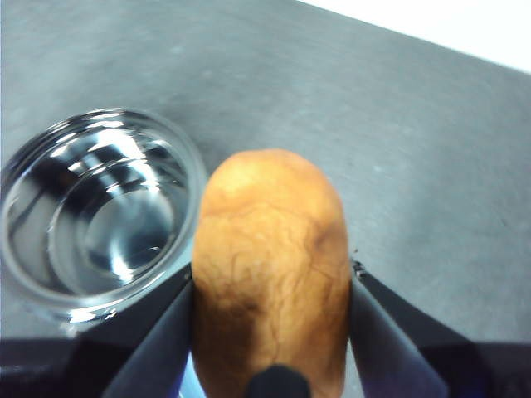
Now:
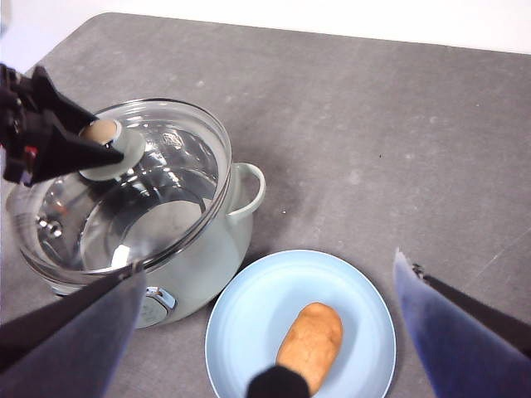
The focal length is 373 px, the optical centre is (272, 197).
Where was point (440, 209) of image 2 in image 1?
[397, 228]
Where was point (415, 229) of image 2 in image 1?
[371, 246]
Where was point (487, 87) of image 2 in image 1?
[465, 101]
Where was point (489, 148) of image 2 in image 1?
[453, 170]
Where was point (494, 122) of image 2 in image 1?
[463, 142]
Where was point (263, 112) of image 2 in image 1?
[241, 96]
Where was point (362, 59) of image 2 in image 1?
[349, 46]
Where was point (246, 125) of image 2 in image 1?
[222, 110]
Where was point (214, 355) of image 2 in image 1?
hidden
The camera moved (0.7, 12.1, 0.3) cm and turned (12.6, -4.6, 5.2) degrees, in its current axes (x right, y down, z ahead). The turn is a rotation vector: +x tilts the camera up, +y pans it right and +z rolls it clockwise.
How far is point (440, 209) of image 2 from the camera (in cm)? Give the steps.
In image 1: (397, 228)
Lens distortion: small
With the camera's turn undone = (397, 228) rotated by (-12.6, 4.6, -5.2) degrees = (444, 302)
Disparity in y = 302 - 209 = 93 px
Pixels from centre = 302 - 197 = 105 px
Depth = (focal length · move down - pixels from centre · move ahead) / disparity = (373 · 12.1 - 105 · 0.3) / 93 = (4513.3 - 31.5) / 93 = 4481.8 / 93 = 48.2 cm
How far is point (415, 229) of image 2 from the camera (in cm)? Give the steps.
In image 1: (371, 246)
Lens distortion: small
With the camera's turn undone = (371, 246) rotated by (-12.6, 4.6, -5.2) degrees = (419, 324)
Disparity in y = 324 - 229 = 95 px
Pixels from centre = 324 - 197 = 127 px
Depth = (focal length · move down - pixels from centre · move ahead) / disparity = (373 · 12.1 - 127 · 0.3) / 95 = (4513.3 - 38.1) / 95 = 4475.2 / 95 = 47.1 cm
